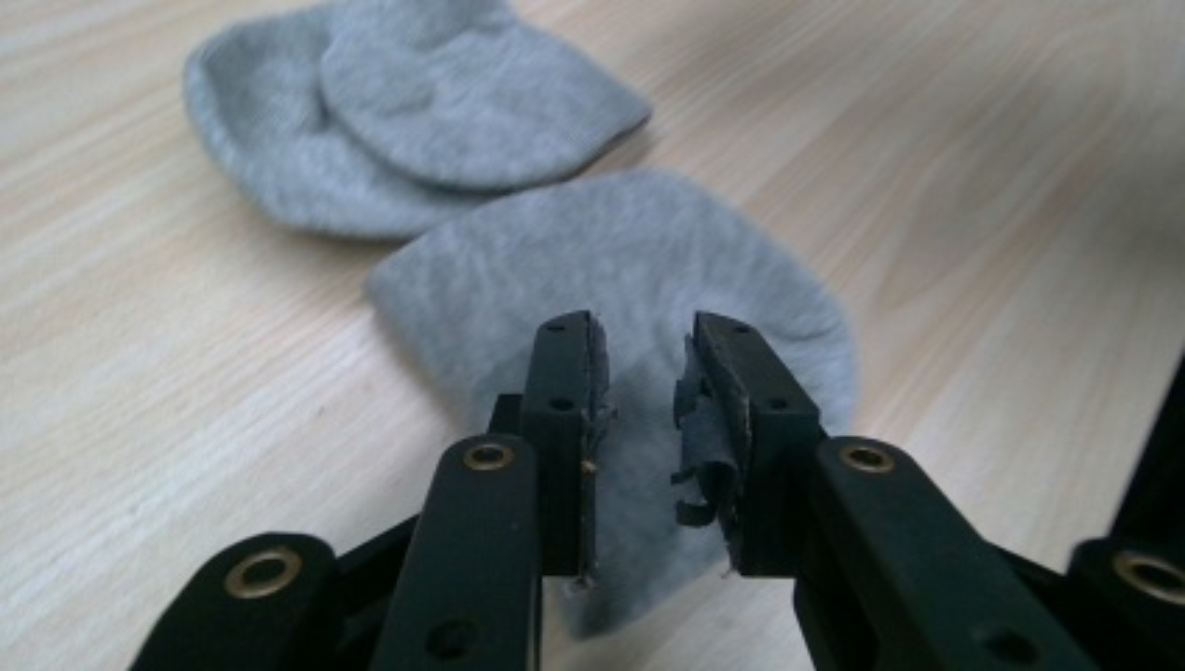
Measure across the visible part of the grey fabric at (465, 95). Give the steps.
Actual size ≈ 7.3 cm
Opposite edges: (325, 95), (635, 95)
Apparent size = 635 − 325 = 310 px
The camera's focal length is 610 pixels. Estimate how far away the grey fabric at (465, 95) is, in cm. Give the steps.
Distance = focal length × actual size ÷ apparent size = 610 × 7.3 ÷ 310 = 14.4 cm
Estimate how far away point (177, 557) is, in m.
0.101
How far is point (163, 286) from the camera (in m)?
0.123
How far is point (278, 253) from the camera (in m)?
0.131
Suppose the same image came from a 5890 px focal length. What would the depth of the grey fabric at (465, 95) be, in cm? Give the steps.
Distance = focal length × actual size ÷ apparent size = 5890 × 7.3 ÷ 310 = 138.7 cm
